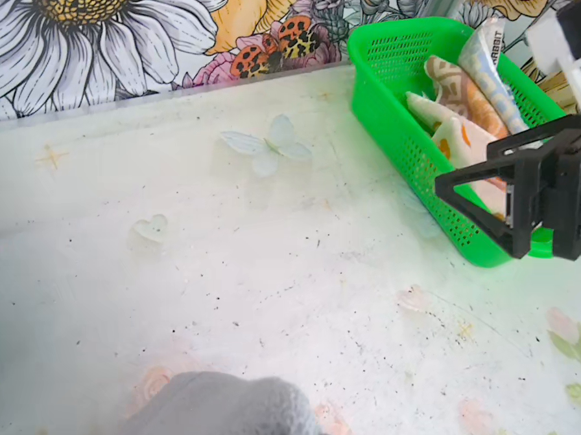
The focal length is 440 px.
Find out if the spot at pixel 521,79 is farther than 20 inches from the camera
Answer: yes
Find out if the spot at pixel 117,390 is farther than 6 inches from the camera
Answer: yes
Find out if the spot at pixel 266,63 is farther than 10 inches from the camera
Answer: yes
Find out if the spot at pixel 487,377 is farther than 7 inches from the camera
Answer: yes
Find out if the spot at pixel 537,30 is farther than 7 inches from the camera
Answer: yes
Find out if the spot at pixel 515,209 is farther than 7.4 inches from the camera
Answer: yes
